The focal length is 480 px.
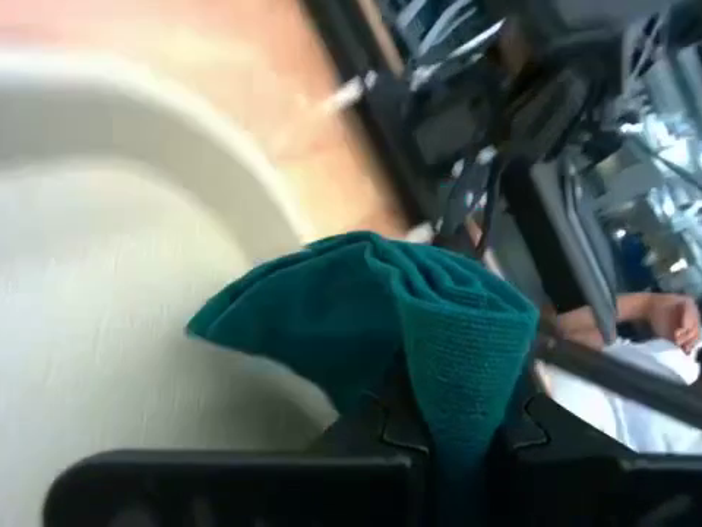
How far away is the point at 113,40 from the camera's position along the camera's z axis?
16.5 cm

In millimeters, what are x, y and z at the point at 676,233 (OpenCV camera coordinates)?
(2015, -187, 2812)

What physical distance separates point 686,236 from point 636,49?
3150 millimetres

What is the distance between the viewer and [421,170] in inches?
13.14

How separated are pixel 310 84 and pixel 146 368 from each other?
0.207 metres

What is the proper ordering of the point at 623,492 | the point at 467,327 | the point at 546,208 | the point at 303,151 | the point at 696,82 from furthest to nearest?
1. the point at 696,82
2. the point at 546,208
3. the point at 303,151
4. the point at 467,327
5. the point at 623,492

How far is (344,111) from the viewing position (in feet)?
1.022

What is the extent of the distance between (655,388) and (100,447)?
0.343m

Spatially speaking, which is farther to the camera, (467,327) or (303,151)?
(303,151)

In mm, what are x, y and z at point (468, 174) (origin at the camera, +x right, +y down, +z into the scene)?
(89, -67, 354)

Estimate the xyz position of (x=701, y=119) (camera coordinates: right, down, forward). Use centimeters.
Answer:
(200.2, -82.5, 258.9)

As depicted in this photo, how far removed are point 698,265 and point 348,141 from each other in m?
3.297

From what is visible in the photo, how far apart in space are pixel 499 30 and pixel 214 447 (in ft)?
1.020

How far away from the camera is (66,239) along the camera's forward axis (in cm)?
12.4

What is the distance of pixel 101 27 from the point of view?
16.3 centimetres

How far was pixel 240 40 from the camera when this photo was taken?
0.235m

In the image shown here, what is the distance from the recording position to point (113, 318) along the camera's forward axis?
12.6 centimetres

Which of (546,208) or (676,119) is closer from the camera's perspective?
(546,208)

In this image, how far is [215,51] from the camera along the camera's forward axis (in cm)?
21.3

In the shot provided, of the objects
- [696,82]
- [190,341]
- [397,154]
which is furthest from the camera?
[696,82]

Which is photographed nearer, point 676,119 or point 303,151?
point 303,151

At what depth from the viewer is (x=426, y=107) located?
0.335m
